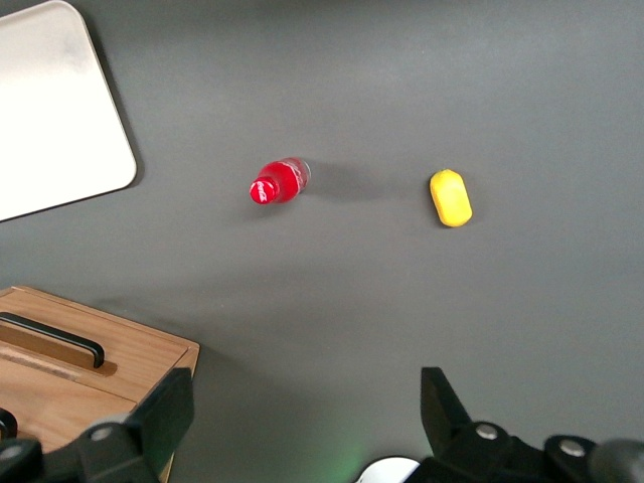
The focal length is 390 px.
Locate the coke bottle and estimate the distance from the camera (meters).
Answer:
[279,182], 0.419 meters

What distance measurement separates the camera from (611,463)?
0.082m

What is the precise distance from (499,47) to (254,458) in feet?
2.564

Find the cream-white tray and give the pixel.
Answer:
(50, 111)

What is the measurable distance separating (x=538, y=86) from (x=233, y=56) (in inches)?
16.50

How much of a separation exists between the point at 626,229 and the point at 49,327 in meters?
0.833

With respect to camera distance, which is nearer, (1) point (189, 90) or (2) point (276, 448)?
(1) point (189, 90)

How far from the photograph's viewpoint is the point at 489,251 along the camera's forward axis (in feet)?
1.902

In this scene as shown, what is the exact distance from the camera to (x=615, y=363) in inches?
23.97

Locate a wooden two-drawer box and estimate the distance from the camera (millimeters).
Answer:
(81, 362), 532 millimeters

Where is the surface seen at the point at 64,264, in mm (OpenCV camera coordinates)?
(-442, 38, 648)

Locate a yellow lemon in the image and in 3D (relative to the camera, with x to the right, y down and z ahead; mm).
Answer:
[451, 196], at (166, -60, 519)

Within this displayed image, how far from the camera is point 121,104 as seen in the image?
57.1 centimetres

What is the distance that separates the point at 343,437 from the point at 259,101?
1.901 feet

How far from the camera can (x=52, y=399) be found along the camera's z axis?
18.42 inches

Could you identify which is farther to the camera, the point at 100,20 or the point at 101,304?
the point at 101,304

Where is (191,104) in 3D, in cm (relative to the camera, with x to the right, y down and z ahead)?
(-19.8, -20.1, 56.3)

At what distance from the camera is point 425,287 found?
1.978 feet

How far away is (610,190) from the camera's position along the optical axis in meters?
0.543

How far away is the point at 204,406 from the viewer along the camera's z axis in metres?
0.695

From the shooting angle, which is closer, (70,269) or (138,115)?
(138,115)
